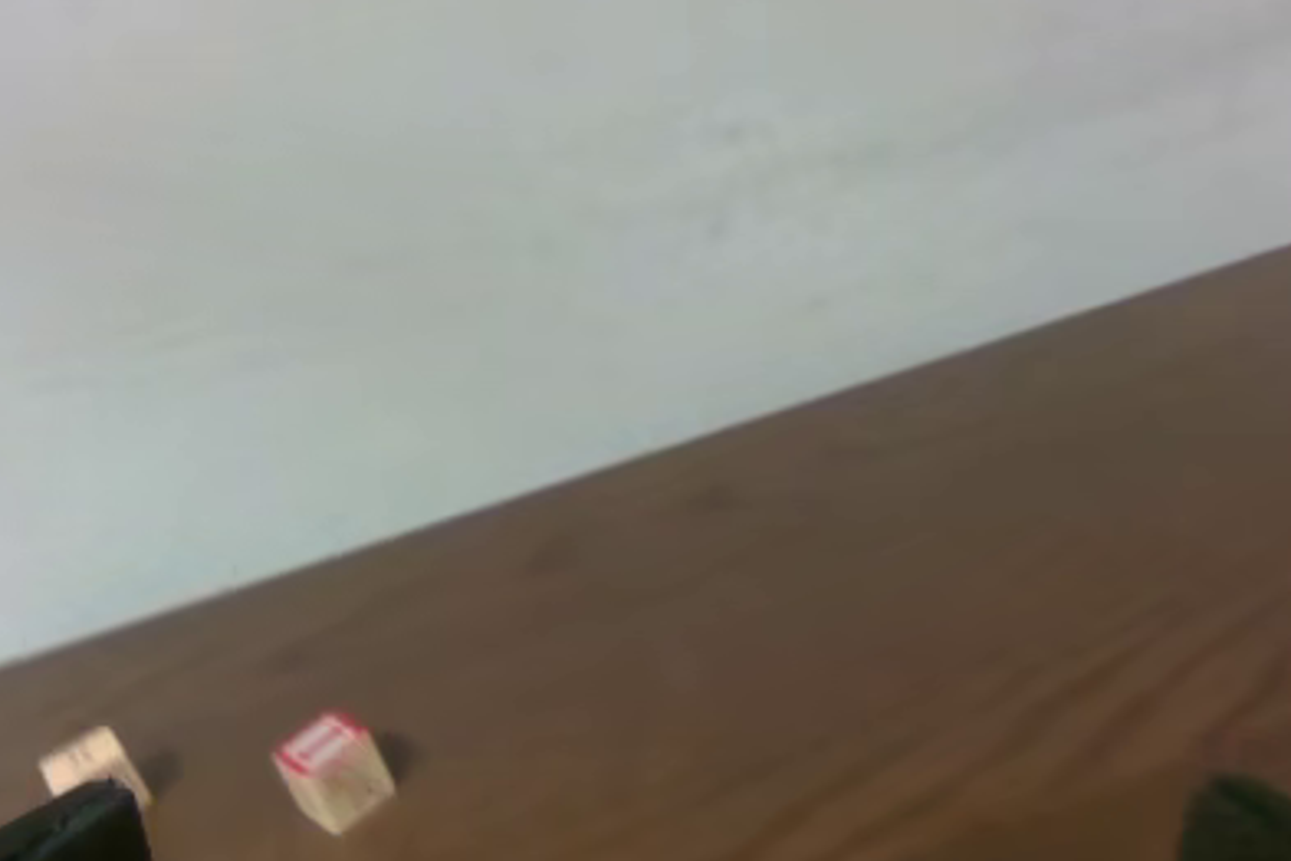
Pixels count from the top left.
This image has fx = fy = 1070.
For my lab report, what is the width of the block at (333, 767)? About 3.3 centimetres across.
